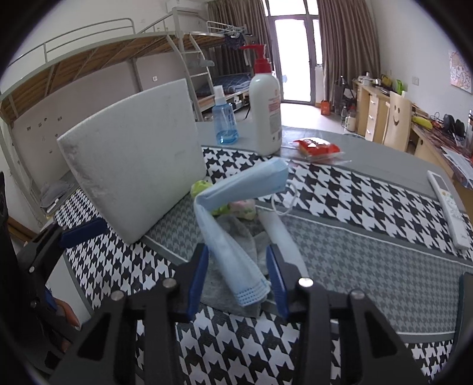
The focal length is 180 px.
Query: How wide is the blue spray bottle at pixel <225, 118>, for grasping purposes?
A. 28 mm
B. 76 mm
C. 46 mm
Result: C
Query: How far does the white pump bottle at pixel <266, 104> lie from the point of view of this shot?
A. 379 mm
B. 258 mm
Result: B
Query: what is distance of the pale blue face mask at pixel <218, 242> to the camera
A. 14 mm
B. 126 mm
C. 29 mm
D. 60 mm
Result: B
